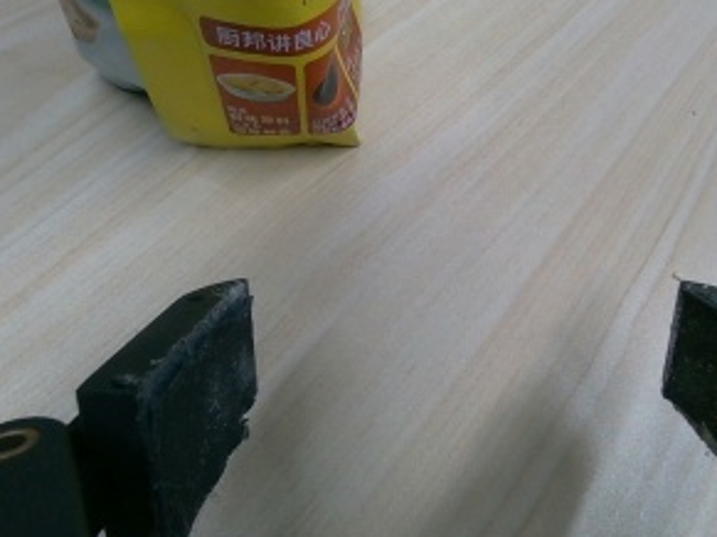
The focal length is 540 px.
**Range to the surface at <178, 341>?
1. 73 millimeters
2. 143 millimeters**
1.

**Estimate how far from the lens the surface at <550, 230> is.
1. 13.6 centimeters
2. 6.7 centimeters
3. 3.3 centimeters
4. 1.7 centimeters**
1.

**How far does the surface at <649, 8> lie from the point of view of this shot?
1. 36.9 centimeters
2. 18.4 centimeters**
2.

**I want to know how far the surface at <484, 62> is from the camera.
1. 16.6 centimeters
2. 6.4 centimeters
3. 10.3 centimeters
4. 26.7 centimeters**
1.

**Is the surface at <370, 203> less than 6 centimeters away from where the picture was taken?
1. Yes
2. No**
2.

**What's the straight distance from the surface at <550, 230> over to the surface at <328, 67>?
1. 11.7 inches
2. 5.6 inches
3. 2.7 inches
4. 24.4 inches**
3.

